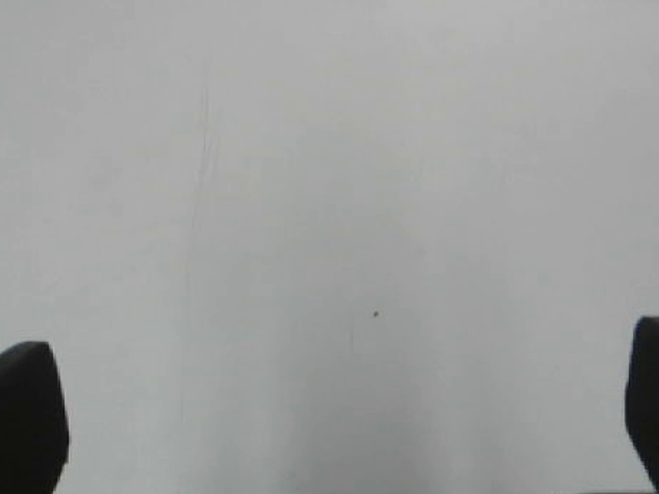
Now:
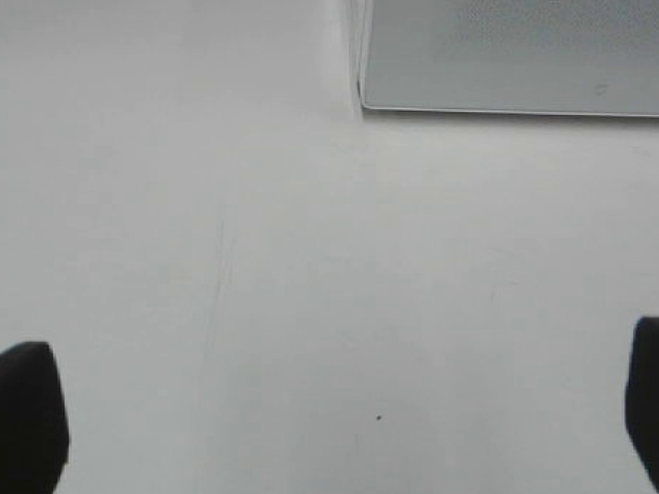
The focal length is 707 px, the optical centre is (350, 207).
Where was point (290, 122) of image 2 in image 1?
out of view
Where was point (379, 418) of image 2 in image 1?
[373, 313]
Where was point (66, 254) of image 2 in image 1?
[31, 122]
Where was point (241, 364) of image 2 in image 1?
[229, 252]
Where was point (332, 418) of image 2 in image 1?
[326, 313]
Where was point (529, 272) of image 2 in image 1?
[546, 155]
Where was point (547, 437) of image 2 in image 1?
[554, 337]
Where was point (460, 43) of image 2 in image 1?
out of view
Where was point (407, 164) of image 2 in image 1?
[416, 24]
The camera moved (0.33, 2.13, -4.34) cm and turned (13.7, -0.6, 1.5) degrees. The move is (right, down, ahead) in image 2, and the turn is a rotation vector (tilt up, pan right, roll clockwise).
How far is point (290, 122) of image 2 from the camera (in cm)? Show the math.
Match in image 1: out of view, so can't triangulate
Estimated depth ≈ 48.6 cm
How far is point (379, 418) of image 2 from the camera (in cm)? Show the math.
Match in image 1: (373, 313)
Lens distortion: small
With the camera's turn undone = (373, 313) rotated by (-13.7, 0.6, -1.5) degrees = (388, 495)
Shift in y = 495 - 418 = 77 px
Pixels from centre = 495 - 207 = 288 px
Depth = (focal length · move down - pixels from centre · move ahead) / shift = (707 · 2.13 - 288 · (-4.34)) / 77 = (1505.91 - (-1249.92)) / 77 = 2755.83 / 77 = 35.8 cm
